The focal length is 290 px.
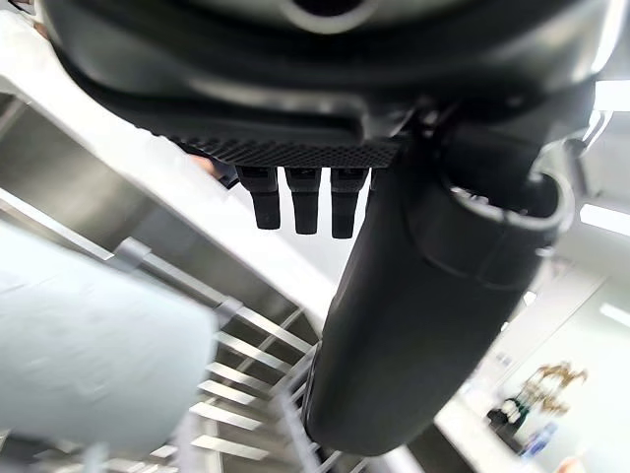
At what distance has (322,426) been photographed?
77 mm

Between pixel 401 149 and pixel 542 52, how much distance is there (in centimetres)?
2.2

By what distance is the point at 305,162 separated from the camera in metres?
0.078

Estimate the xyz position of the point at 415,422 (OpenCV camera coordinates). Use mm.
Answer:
(19, 38, 66)

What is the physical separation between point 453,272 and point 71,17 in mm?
64

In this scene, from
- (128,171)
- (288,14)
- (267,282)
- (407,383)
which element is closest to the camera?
(288,14)

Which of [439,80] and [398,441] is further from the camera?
[398,441]

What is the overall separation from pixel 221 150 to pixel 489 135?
54mm

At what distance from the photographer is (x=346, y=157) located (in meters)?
0.068

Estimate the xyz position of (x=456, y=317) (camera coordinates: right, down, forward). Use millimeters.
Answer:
(21, 11, 50)

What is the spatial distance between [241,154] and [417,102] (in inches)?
1.75

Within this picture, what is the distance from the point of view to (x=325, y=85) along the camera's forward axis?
42mm

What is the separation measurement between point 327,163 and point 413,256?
1.66 inches

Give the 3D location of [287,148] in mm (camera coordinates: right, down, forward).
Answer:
(-10, -24, 67)

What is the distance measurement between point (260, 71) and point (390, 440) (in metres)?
0.082

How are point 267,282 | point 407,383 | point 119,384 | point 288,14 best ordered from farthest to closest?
point 267,282 → point 119,384 → point 407,383 → point 288,14

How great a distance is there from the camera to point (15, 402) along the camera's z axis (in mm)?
98

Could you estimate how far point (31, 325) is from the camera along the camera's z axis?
0.342 ft

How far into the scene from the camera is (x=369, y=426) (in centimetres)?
7.0

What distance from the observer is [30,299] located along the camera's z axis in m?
0.106

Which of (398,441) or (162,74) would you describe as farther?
(398,441)

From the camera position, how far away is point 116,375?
0.392ft

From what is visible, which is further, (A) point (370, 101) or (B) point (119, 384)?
(B) point (119, 384)
